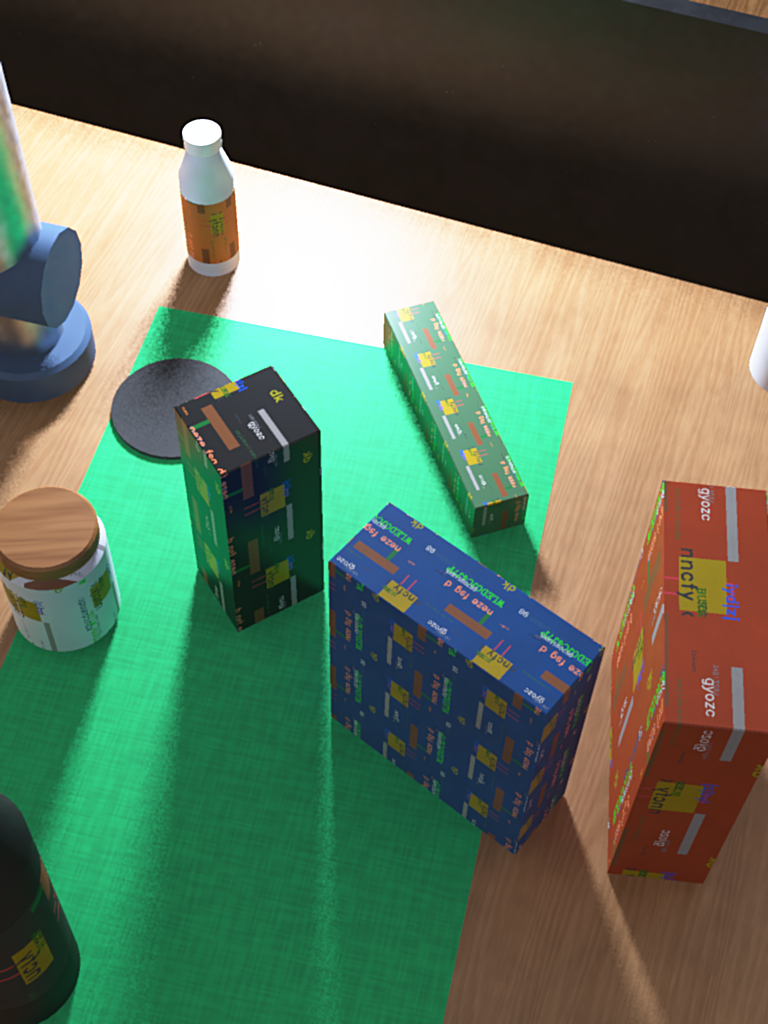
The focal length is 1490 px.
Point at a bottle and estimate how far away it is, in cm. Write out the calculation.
Position in the image: (208, 201)
Edge pixels: (181, 201), (235, 195)
Size in the image = sqrt((235 - 181)^2 + (201 - 195)^2) = 54 px
Physical size: about 4.5 cm
Depth = focal length * physical size / size in the image = 1490 * 4.5 / 54 = 124.2 cm
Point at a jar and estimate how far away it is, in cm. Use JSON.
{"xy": [57, 569], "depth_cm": 98.6}
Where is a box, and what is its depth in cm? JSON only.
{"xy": [689, 683], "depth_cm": 82.1}
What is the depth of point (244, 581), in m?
1.03
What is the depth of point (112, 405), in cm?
119.8
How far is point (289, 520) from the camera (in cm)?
100.8
